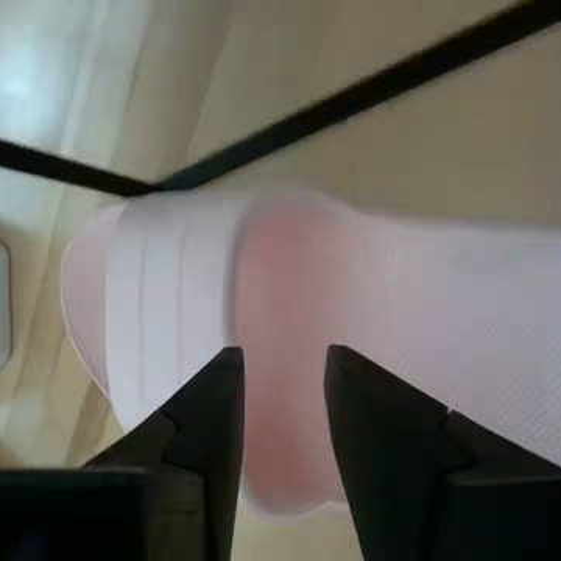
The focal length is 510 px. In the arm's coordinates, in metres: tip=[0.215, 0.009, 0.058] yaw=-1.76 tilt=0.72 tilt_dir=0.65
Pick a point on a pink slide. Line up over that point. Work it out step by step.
Pink slide: pixel (546, 326)
Spot straight below the gripper: (375, 362)
Error right in the picture ≈ 0.049 m
Error up in the picture ≈ 0.010 m
Picture right, in the arm's axes = (cos(yaw), sin(yaw)) = (cos(-1.76), sin(-1.76)) = (-0.188, -0.982)
Picture up, in the arm's axes = (-sin(yaw), cos(yaw)) = (0.982, -0.188)
Move = error right × picture right + error up × picture up = 0.049 × (-0.188, -0.982) + 0.010 × (0.982, -0.188) = (0.001, -0.050) m
New position = tip + move = (0.215, 0.009) + (0.001, -0.050) = (0.216, -0.041) m
Length of the move = √(0.001² + (-0.050)²) = 0.050 m
Already lined up (within 0.02 m)? 0.050 ≥ 0.02, so no
